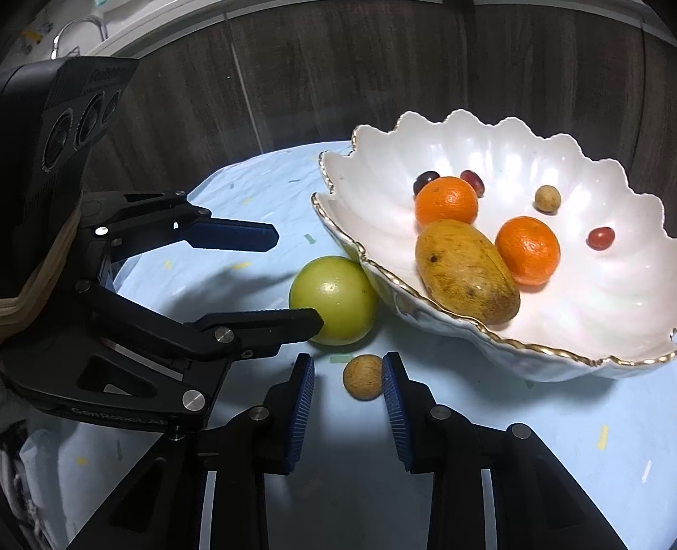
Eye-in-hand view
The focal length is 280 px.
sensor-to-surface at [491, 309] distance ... 0.116 m
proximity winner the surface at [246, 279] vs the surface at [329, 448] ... the surface at [329, 448]
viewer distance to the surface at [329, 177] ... 0.171 m
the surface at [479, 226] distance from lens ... 0.204 m
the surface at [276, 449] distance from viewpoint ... 0.063 m
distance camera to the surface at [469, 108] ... 0.477 m
